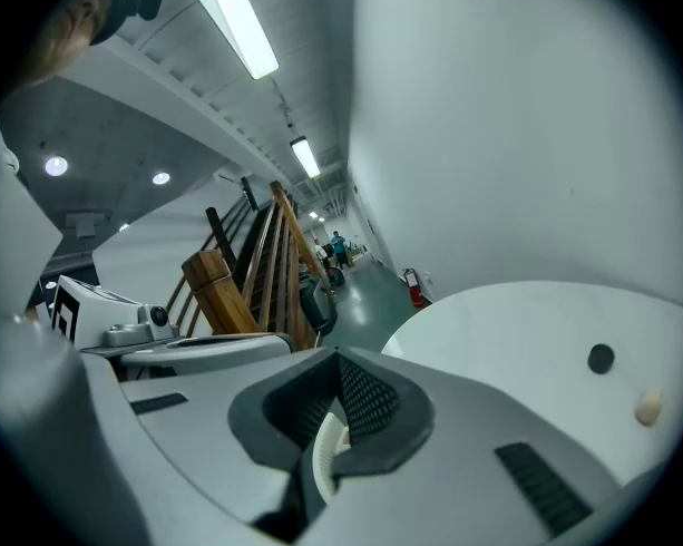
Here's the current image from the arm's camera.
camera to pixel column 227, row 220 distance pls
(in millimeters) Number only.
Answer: 3272
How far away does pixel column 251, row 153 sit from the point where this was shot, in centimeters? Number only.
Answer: 160
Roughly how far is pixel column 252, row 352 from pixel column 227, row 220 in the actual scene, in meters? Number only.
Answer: 4.24
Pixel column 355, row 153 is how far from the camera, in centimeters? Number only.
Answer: 196
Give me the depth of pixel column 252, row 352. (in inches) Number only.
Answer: 3
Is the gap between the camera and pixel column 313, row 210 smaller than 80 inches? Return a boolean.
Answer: false
